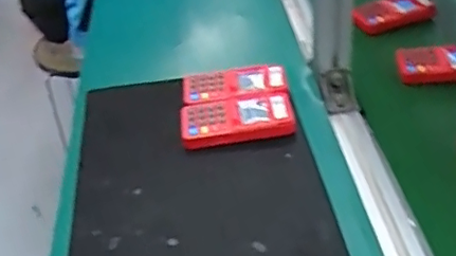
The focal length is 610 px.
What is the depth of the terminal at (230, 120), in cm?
68.4
